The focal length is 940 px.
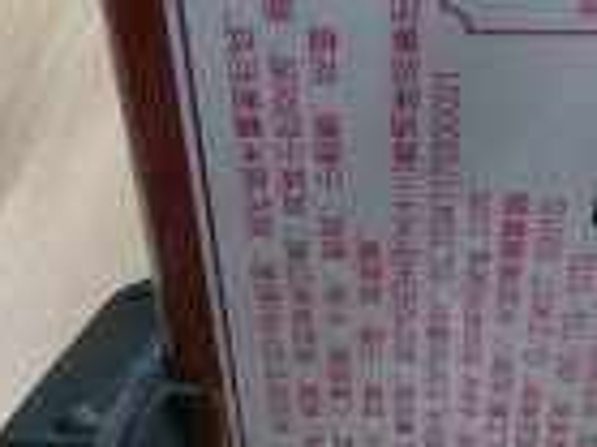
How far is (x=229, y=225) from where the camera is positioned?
0.239 feet

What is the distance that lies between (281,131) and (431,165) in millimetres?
11

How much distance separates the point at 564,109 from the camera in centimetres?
6.5

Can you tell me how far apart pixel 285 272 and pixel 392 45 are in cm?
2.0

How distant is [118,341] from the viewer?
81mm

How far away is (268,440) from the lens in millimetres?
82

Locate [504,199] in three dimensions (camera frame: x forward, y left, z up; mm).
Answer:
(69, -16, 2)

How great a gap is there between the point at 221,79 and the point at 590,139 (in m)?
0.027

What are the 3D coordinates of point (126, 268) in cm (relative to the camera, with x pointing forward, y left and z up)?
(20.9, 3.7, -1.0)

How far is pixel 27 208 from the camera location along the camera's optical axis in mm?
222

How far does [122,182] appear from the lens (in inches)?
8.98

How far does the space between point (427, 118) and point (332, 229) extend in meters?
0.012

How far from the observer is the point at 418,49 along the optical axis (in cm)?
6.4

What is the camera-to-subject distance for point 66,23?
273 mm

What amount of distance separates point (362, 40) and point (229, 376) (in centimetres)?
3.1

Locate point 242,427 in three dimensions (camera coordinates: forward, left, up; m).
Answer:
(0.082, 0.005, -0.018)

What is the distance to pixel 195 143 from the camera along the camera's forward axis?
0.229 feet

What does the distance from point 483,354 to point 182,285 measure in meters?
0.025
